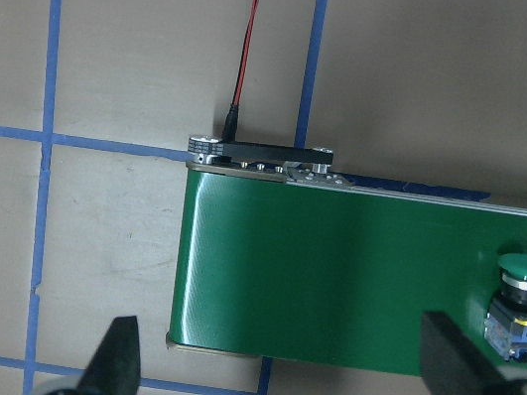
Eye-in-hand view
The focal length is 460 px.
Prompt: Align with the green-capped button at (522, 266): left or right?
a: left b: right
Response: b: right

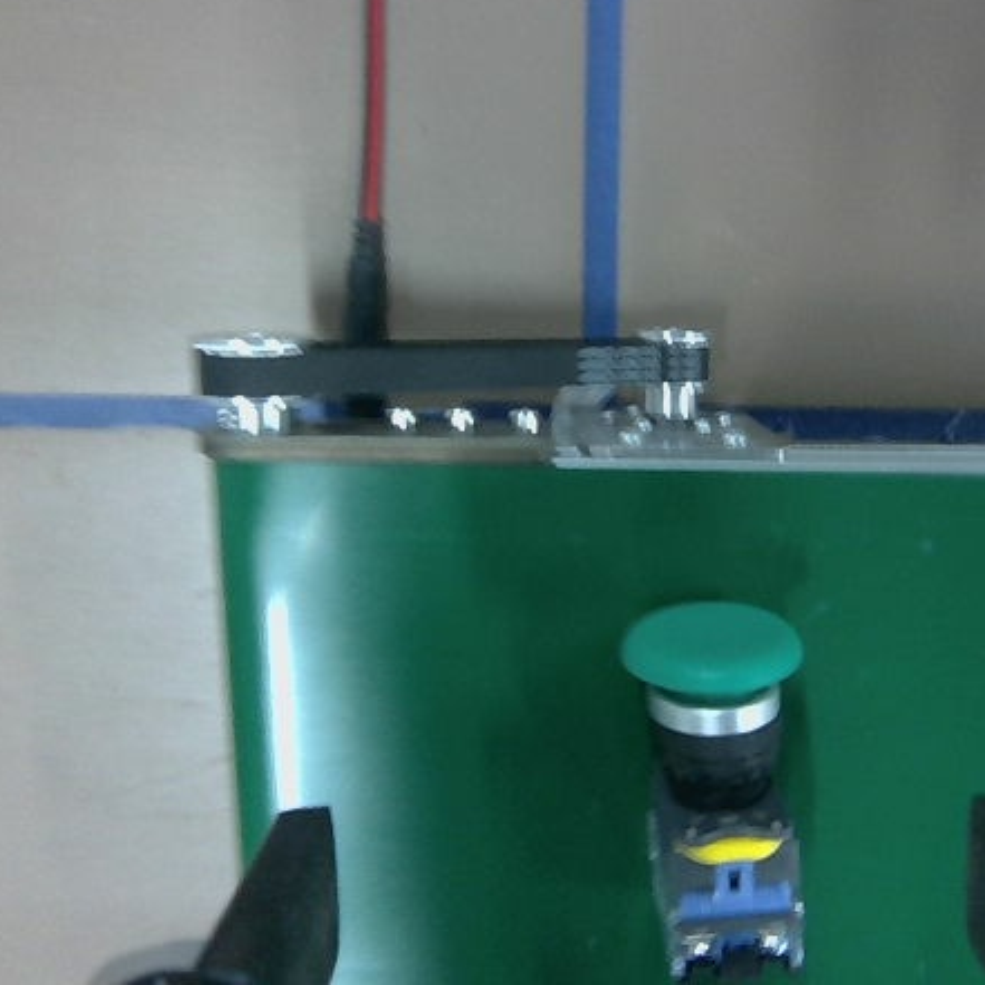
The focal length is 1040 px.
Prompt: Align with the green-capped button at (713, 651): left or right?
a: left b: right
Response: b: right

